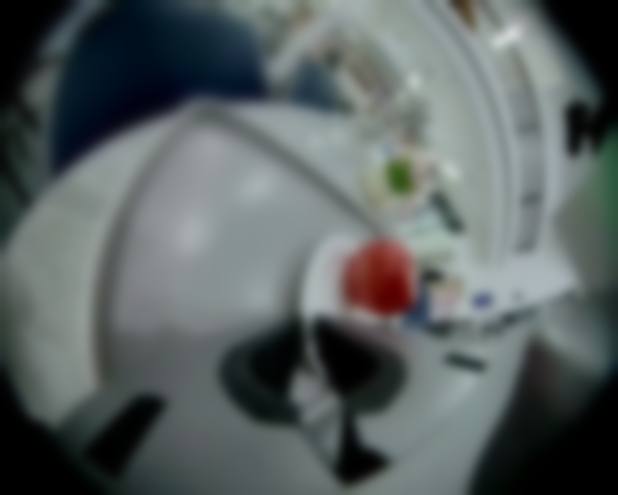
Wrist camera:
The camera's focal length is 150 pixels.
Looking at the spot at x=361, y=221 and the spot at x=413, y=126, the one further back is the spot at x=413, y=126.
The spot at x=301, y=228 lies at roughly 15 cm from the camera.
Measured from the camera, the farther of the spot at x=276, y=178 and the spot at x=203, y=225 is the spot at x=276, y=178.
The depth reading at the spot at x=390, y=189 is 37 cm.
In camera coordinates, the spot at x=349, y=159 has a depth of 38 cm.
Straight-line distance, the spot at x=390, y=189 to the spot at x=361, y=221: 19 cm.
